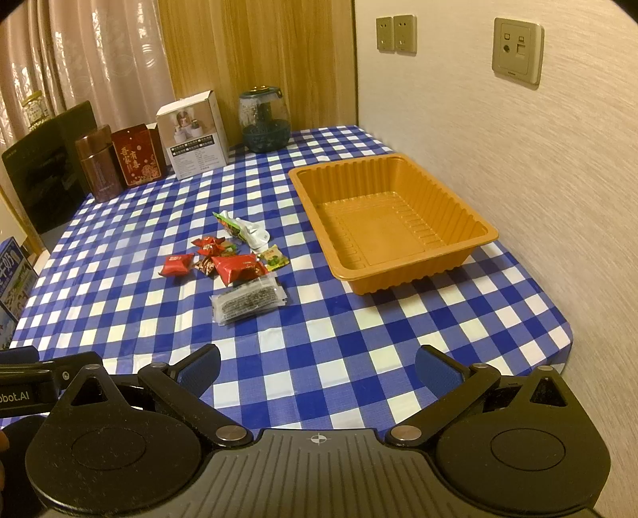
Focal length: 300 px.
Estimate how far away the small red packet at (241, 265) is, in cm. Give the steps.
True span ≈ 5.4 cm
Edges: (217, 272), (258, 261)
Apparent span = √((258 - 217)² + (272 - 261)²) = 42 px
Depth = focal length × true span / apparent span = 300 × 5.4 / 42 = 38.6 cm
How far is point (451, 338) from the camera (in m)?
0.292
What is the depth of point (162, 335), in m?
0.328
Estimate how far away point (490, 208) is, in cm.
40.1
